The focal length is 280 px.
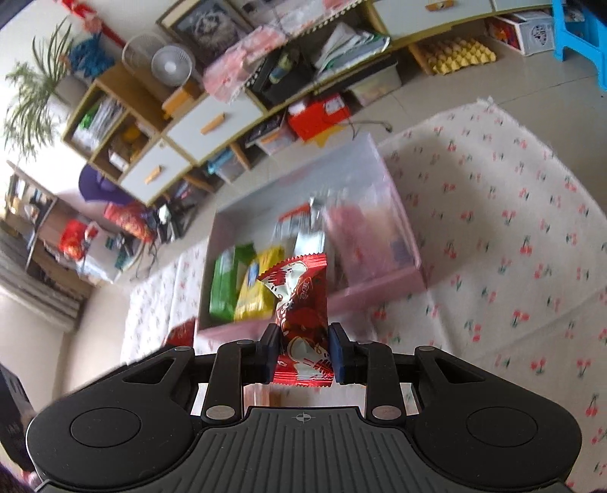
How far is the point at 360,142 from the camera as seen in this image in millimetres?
322

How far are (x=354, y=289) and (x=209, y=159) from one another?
1.165 metres

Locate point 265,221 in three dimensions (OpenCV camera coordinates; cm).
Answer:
(-5.5, -5.7, 40.0)

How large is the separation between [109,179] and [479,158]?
56.30 inches

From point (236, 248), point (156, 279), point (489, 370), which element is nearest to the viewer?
point (489, 370)

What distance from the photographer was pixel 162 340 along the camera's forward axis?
0.417 metres

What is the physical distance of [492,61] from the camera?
712mm

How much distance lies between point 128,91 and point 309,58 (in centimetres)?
72.7

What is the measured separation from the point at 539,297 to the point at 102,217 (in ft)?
6.588

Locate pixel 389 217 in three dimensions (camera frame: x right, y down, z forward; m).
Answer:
(0.085, -0.044, 0.273)

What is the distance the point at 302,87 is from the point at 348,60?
0.194 meters

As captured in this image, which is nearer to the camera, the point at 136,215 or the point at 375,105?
the point at 375,105

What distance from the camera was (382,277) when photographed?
22.2cm

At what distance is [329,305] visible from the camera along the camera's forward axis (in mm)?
247

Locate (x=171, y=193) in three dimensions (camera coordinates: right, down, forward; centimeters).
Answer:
(-66.0, -33.8, 126.9)

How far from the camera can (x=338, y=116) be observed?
97.2 centimetres

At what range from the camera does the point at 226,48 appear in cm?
90.2

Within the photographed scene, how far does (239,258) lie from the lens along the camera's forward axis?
32.9cm

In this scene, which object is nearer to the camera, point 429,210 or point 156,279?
point 429,210

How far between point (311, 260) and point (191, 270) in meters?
0.369

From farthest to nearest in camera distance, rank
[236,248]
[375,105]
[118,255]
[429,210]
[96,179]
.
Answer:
1. [118,255]
2. [96,179]
3. [375,105]
4. [236,248]
5. [429,210]

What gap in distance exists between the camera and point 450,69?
2.616 feet

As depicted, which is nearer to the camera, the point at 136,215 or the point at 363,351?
the point at 363,351
